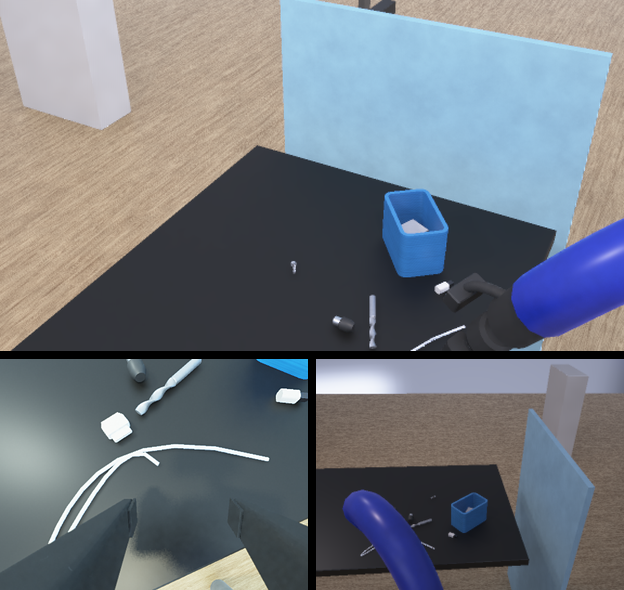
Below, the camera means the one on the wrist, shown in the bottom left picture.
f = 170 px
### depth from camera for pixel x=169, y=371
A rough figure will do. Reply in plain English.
Seen from the camera, pixel x=169, y=371 lies at a depth of 22 cm.

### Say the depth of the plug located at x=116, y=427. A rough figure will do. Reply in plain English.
From the viewpoint of this photo, the plug located at x=116, y=427 is 19 cm away.

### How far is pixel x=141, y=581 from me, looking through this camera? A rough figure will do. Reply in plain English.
In this image, the depth of pixel x=141, y=581 is roughly 16 cm.

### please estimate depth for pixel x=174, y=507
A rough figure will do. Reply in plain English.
The camera is separated from pixel x=174, y=507 by 17 cm.

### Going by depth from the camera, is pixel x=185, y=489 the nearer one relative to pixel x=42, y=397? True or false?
true

